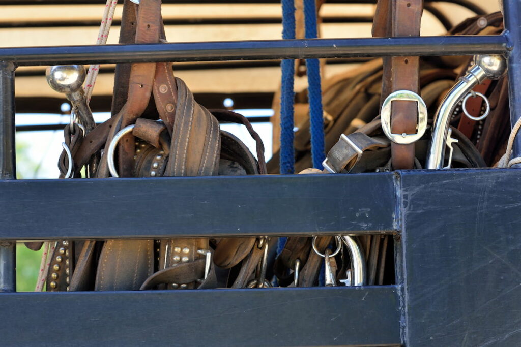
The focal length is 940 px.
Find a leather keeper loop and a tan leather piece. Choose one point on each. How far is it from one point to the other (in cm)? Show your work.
Leather keeper loop: at (148, 131), depth: about 150.5 cm
Tan leather piece: at (193, 138), depth: about 149.3 cm
Difference in the image plane: about 7.3 cm
Depth difference = 150.5 - 149.3 = 1.2 cm
Distance = sqrt(difference in the image plane^2 + depth difference^2) = sqrt(7.3^2 + 1.2^2) = 7.4 cm
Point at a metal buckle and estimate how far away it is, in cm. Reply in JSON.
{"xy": [387, 117], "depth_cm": 150.2}
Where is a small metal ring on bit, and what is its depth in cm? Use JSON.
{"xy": [113, 149], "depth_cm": 150.1}
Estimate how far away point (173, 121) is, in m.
1.53
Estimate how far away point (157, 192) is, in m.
1.42
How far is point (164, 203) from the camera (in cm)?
141.9
